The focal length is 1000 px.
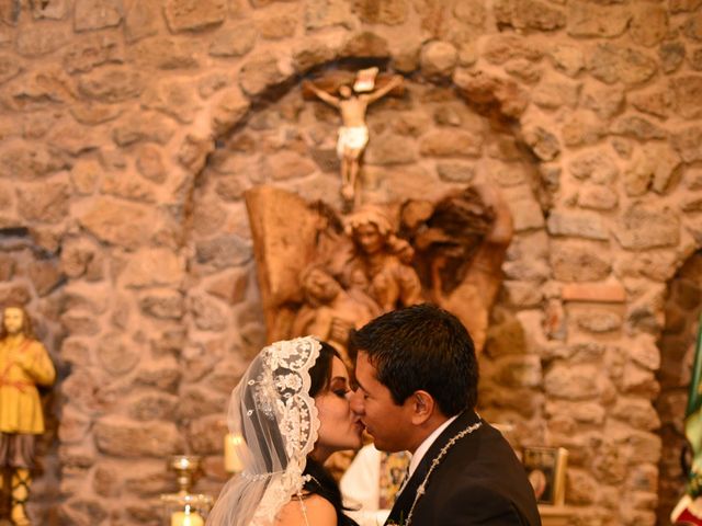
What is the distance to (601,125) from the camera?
16.9 ft

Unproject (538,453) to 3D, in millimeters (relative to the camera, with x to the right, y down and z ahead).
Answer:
(888, 904, 4762)

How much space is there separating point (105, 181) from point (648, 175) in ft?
9.25

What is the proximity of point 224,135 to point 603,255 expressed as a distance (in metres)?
2.08

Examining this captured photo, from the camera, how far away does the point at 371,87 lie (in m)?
5.19

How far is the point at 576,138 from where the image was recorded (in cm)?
513

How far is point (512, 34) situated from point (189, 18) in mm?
1700

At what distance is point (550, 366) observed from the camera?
505cm

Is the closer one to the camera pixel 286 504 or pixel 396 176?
pixel 286 504

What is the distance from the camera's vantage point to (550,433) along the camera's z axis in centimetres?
497

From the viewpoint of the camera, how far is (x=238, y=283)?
17.5ft

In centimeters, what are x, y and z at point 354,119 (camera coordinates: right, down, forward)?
(2, -74, 521)

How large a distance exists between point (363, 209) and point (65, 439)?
197 centimetres

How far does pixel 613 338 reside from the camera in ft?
16.6

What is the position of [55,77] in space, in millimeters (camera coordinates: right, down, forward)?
(-1609, -1012, 5457)

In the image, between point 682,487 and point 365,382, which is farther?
point 682,487

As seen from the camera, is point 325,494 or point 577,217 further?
point 577,217

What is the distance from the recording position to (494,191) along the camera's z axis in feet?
16.4

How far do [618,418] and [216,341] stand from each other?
6.91 ft

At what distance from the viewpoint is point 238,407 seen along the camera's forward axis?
2.52 m

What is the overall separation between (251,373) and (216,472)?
291cm
